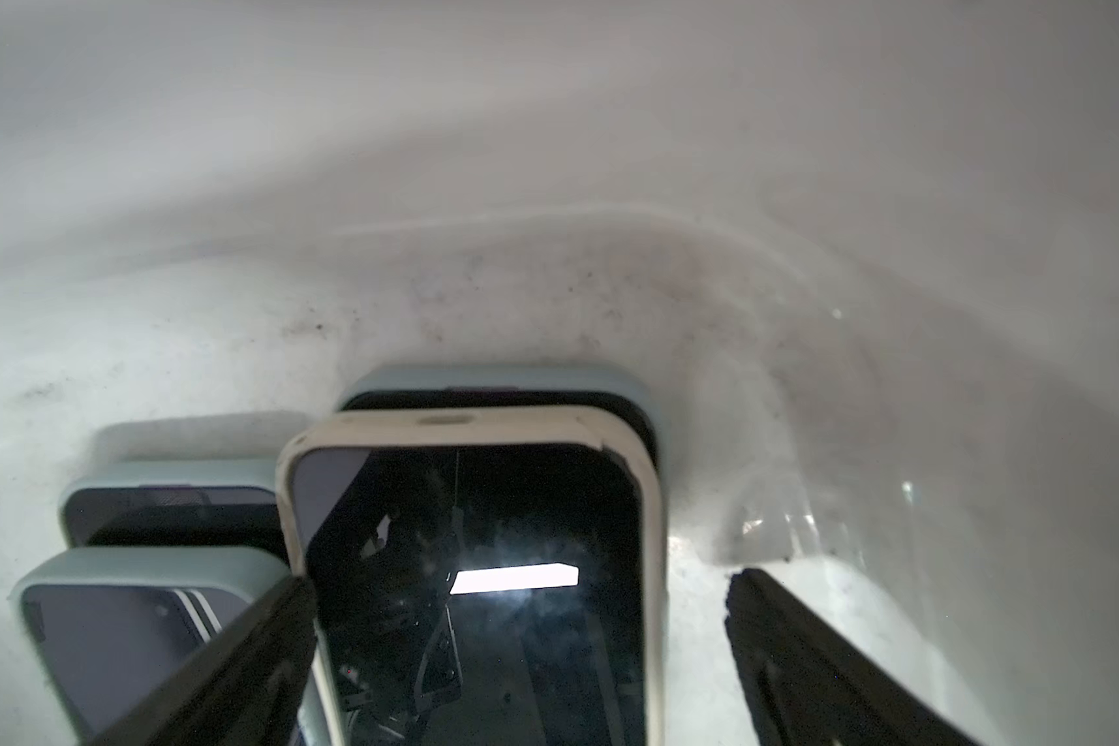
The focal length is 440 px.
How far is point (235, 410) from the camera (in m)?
0.113
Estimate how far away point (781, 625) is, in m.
0.073
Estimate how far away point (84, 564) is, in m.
0.111
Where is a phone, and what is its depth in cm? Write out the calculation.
Location: (462, 636)
Opposite edges: (306, 575), (663, 575)
Size in pixels = 663 - 306 = 357 px
True size ≈ 7.7 cm
Distance = focal length × true size / size in pixels = 440 × 7.7 / 357 = 9.5 cm
